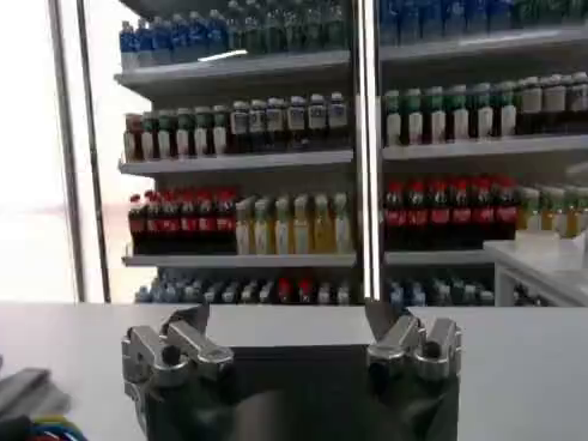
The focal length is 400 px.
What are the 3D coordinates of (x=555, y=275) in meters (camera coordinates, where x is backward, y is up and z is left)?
(-0.804, -0.109, -0.521)

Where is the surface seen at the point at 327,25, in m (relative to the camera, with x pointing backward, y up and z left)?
(-1.405, 0.681, -0.116)

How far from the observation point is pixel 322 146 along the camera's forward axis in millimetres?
1442

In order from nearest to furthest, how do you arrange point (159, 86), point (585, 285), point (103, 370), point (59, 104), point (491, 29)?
1. point (103, 370)
2. point (585, 285)
3. point (491, 29)
4. point (159, 86)
5. point (59, 104)

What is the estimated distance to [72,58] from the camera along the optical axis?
82.96 inches

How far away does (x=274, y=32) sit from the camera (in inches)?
56.32

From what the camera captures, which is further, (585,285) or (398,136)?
(398,136)

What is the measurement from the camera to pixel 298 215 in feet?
4.626

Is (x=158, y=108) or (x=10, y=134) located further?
(x=10, y=134)

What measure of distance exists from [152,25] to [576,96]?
148.0cm

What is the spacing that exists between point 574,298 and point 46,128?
2474 mm

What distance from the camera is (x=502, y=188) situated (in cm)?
132.6

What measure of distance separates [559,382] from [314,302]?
1052 millimetres

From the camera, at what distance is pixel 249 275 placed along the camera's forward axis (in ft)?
5.417

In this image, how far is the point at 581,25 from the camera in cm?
129.9

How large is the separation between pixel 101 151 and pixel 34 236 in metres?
0.673

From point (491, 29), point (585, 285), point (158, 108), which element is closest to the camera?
point (585, 285)

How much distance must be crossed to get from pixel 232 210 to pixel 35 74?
5.184ft

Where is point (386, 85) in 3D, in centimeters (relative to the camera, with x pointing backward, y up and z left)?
(-156.2, 52.2, -35.6)

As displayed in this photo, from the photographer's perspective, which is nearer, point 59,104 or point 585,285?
point 585,285

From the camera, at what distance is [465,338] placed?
51.8 cm

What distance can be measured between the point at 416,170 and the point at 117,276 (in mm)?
1692

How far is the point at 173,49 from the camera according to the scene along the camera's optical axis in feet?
4.901
